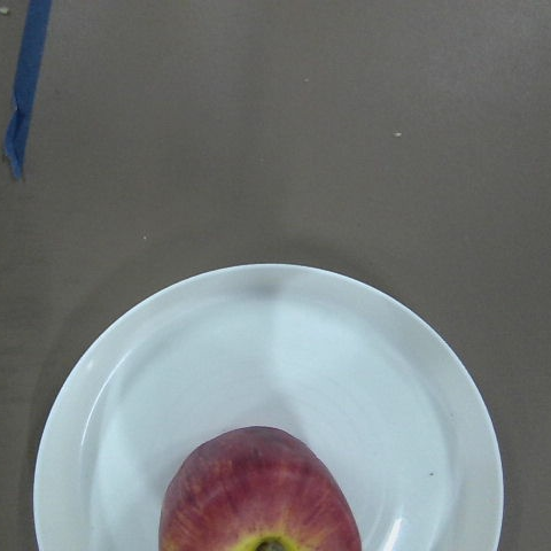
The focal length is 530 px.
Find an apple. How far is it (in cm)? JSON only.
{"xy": [251, 490], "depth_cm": 16.9}
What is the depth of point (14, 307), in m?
0.23
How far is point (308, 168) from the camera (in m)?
0.23
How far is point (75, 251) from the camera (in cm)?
23.0
